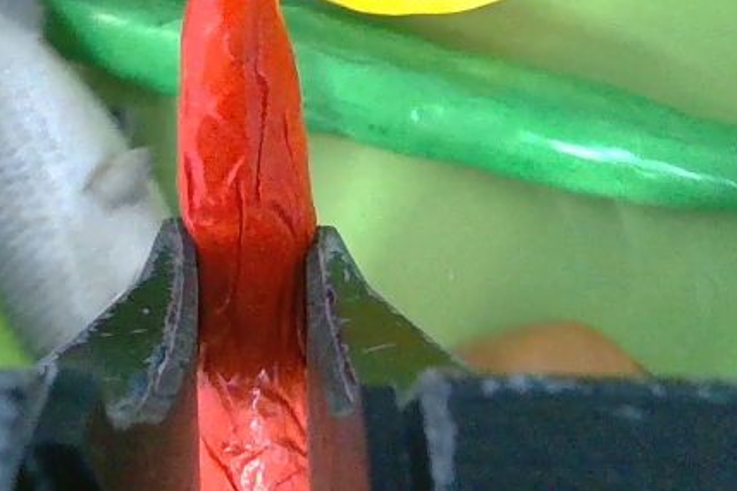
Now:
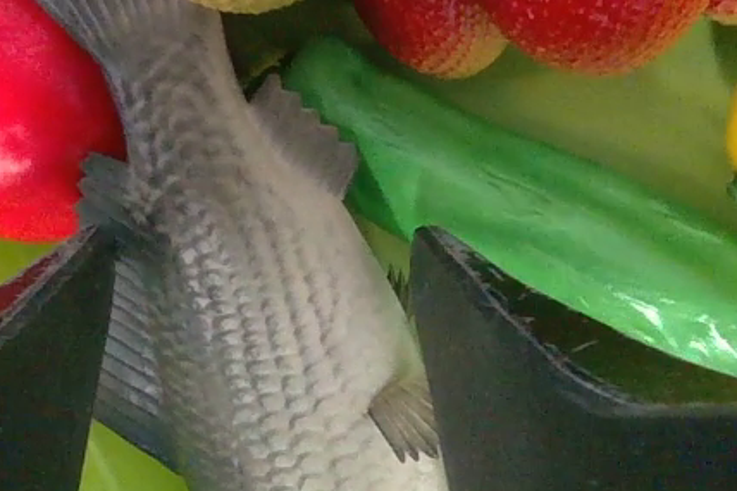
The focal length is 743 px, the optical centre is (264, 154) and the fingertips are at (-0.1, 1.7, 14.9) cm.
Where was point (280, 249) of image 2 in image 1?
out of view
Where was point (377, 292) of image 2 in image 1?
[81, 100]
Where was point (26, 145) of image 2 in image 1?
out of view
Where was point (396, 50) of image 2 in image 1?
out of view
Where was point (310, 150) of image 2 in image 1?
[5, 2]
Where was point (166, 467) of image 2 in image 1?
out of view
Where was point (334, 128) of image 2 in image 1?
out of view
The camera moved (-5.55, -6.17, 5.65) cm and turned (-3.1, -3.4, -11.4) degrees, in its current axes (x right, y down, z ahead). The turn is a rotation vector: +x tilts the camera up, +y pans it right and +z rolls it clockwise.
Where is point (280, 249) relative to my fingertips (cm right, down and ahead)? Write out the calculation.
Match in image 1: out of view, so can't triangulate
Depth ≈ 13.8 cm
Right of the camera = (x - centre x) · depth / focal length = (280 - 264) · 13.8 / 743 = 0.3 cm
Down from the camera = (y - centre y) · depth / focal length = (249 - 154) · 13.8 / 743 = 1.8 cm
Offset = (right, down, depth) - fingertips = (0.3, 1.8, 13.8) - (-0.1, 1.7, 14.9) = (0.4, 0.1, -1.1) cm
Between the fingers? yes
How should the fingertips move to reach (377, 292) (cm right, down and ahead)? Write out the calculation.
Match in image 1: (81, 100)
Lens distortion: small
Corrected for the turn = (81, 100) rotated by (3.1, 3.4, 11.4) degrees = (144, 30)
Disparity in y = 30 - 292 = -262 px
Pixels from centre = 30 - 154 = -124 px
Depth = (focal length · move down - pixels from centre · move ahead) / disparity = (743 · (-6.17) - (-124) · 5.65) / (-262) = (-4584.31 - (-700.6)) / (-262) = -3883.71 / (-262) = 14.8 cm
Right of the camera = (x - centre x) · depth / focal length = (377 - 264) · 14.8 / 743 = 2.3 cm
Down from the camera = (y - centre y) · depth / focal length = (292 - 154) · 14.8 / 743 = 2.7 cm
Offset = (right, down, depth) - fingertips = (2.3, 2.7, 14.8) - (-0.1, 1.7, 14.9) = (2.4, 1.0, -0.1) cm
Between the fingers? maybe
